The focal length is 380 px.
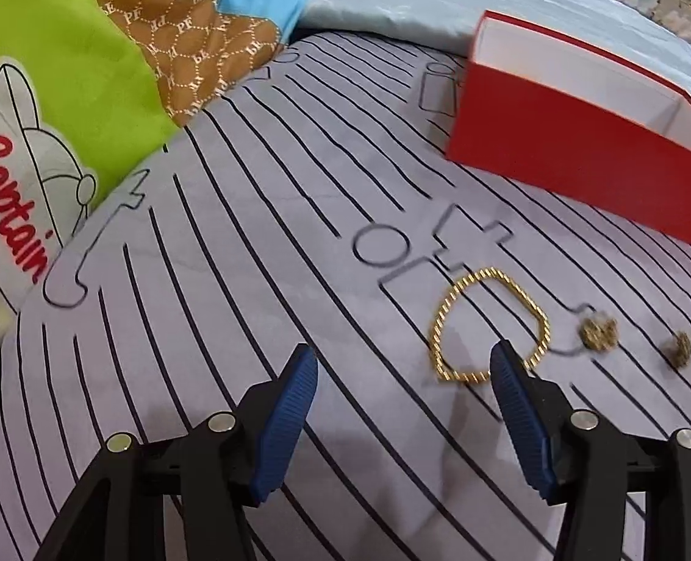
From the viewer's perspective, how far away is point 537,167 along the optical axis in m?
0.189

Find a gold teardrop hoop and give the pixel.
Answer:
(490, 272)

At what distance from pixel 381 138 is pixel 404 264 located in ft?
0.322

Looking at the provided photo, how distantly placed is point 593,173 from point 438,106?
125 mm

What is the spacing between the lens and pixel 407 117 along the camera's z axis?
235 mm

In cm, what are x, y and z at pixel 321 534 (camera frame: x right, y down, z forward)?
(-1.1, 8.2, 10.1)

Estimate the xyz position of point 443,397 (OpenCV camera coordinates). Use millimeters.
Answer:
(34, 43, 129)

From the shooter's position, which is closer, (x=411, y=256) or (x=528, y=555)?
(x=528, y=555)

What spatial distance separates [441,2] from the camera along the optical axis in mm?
343

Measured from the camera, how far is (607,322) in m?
0.137

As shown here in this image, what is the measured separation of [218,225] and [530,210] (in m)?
0.164

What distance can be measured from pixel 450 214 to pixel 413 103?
0.117 m

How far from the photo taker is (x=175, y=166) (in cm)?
19.6

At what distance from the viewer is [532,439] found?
0.073 m

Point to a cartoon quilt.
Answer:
(36, 38)

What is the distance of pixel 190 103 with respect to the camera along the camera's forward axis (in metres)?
0.294

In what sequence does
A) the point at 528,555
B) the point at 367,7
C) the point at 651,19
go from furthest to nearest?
the point at 651,19 > the point at 367,7 > the point at 528,555

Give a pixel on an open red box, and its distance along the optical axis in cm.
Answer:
(597, 147), 16.2 cm

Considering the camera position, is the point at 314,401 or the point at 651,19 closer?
the point at 314,401

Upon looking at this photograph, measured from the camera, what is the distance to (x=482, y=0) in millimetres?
390

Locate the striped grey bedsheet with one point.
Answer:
[280, 220]
